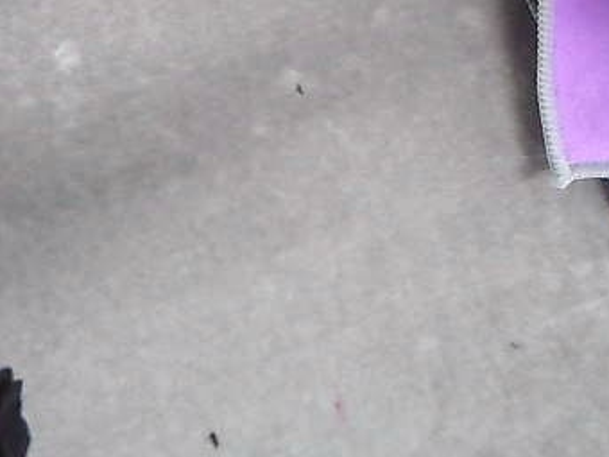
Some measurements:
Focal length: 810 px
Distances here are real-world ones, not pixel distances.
As the crow flies, point [267, 106] to point [436, 22] is 2.9 inches.
The camera's distance to point [543, 425] comes out to 11.8 inches.
The camera is separated from point [448, 447] by 11.5 inches.
Relative to the camera, point [267, 106] sits at a depth of 11.5 inches.
Seen from the camera, point [437, 305] lies at a depth of 11.7 inches.
Relative to the camera, point [436, 22] sits at a depth of 12.0 inches.
The z-distance from the camera to point [316, 151] is 11.5 inches.
The 3D distance between point [437, 305] and point [185, 350] comes to 3.6 inches.
